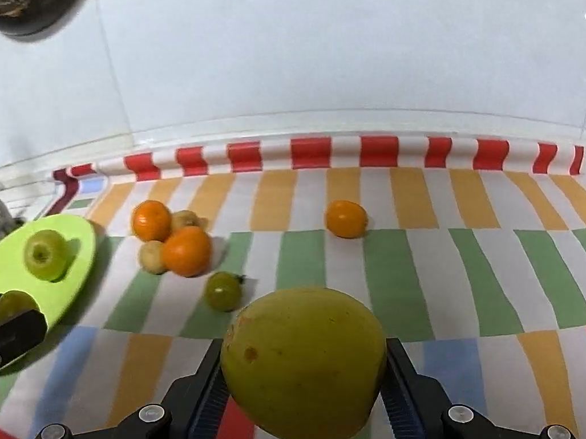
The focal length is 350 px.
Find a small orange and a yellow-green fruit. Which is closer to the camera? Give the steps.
Small orange: at (187, 248), depth ≈ 26.3 cm
Yellow-green fruit: at (301, 354), depth ≈ 8.2 cm
Depths: 8.2 < 26.3
Closer: yellow-green fruit
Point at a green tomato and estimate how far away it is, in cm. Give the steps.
Pixel: (222, 287)
Edge pixels: (220, 310), (226, 272)
Span in pixels = √((226 − 220)² + (310 − 272)²) = 38 px
Real span ≈ 2.8 cm
Distance from the camera = focal length × real span ÷ span in pixels = 350 × 2.8 ÷ 38 = 25.8 cm
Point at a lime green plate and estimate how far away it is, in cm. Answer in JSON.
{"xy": [3, 274], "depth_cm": 29.6}
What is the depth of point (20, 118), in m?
0.367
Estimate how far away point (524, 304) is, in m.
0.229
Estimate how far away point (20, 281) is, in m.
0.286
